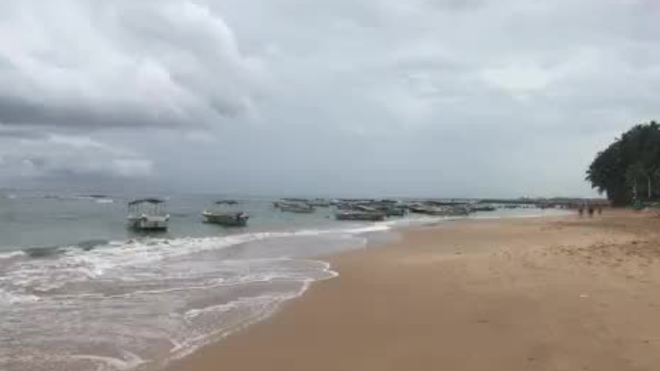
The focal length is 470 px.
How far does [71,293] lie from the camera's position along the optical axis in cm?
1222

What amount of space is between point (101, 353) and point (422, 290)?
296 inches

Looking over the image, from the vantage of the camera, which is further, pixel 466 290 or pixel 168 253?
pixel 168 253

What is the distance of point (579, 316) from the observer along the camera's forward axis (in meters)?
8.22

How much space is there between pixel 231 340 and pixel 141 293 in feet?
17.9

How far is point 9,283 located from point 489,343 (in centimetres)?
1368

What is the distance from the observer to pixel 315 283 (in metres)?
13.9

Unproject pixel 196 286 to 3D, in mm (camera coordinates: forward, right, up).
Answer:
(13420, -3876, -2916)

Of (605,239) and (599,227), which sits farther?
(599,227)

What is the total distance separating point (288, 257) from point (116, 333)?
1259 centimetres

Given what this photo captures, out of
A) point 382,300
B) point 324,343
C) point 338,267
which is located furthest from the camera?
point 338,267

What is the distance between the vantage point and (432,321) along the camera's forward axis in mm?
8667

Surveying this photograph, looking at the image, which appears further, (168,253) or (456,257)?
(168,253)

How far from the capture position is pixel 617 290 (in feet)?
32.6

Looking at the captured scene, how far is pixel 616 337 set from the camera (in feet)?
22.7

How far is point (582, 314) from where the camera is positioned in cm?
830

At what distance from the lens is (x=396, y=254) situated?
2095 centimetres

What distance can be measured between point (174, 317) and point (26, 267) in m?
10.8

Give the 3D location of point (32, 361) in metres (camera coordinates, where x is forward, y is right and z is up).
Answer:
(6.89, -4.49, -2.66)

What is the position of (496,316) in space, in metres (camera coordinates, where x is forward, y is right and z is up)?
(8.77, 3.10, -2.44)

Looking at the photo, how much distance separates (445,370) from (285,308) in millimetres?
5022

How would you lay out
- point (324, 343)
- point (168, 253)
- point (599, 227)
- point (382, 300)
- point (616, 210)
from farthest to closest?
1. point (616, 210)
2. point (599, 227)
3. point (168, 253)
4. point (382, 300)
5. point (324, 343)

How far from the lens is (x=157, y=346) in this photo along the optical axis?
772 centimetres
